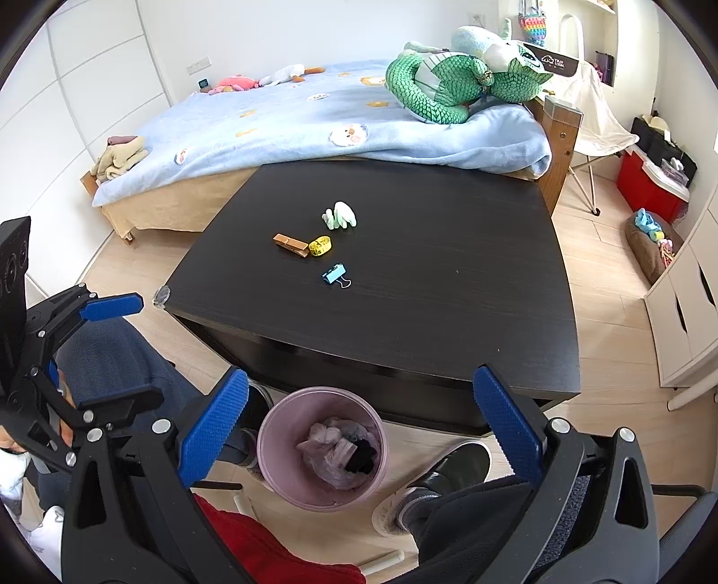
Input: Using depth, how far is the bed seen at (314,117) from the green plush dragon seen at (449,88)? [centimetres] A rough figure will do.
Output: 38cm
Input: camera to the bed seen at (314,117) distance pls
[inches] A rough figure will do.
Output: It's roughly 26in from the lens.
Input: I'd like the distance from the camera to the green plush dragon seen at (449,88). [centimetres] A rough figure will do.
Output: Somewhere near 45cm.
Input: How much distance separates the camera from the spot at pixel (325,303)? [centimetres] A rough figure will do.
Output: Depth: 32cm.
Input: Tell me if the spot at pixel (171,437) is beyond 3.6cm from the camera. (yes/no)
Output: yes
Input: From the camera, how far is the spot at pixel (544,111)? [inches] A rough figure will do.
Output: 14in or so.
